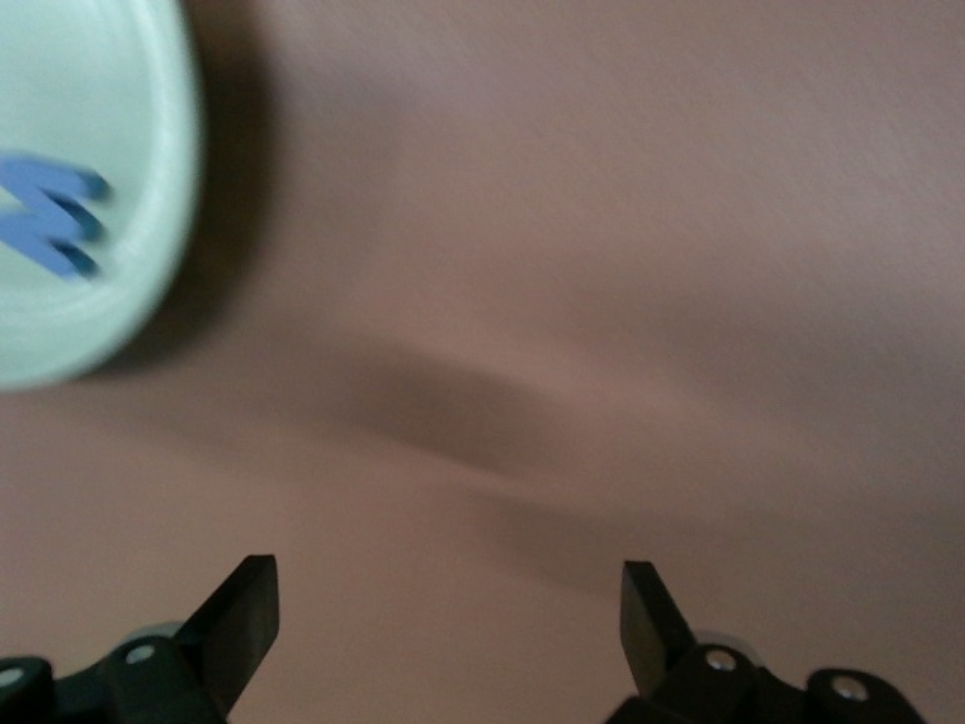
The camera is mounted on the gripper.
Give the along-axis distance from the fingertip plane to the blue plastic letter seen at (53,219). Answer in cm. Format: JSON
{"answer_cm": 3.8}

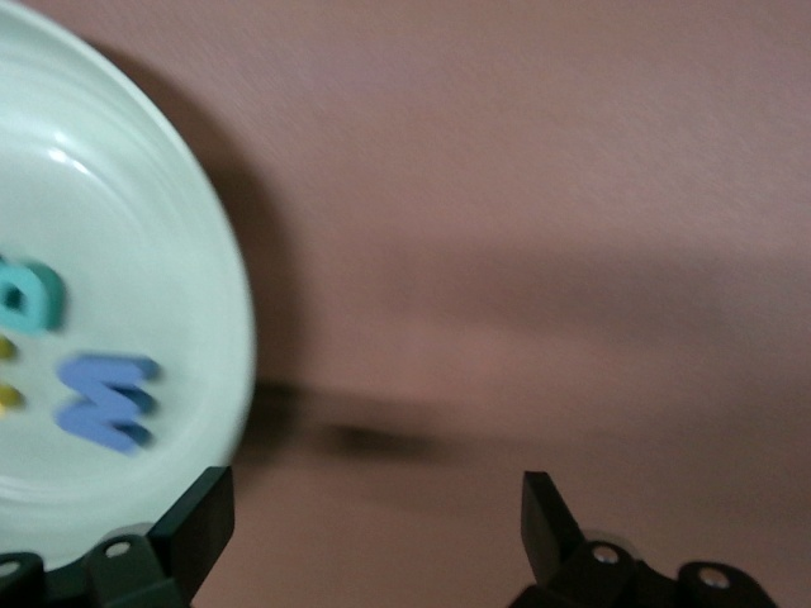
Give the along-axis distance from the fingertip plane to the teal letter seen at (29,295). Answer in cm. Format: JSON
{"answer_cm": 1.4}

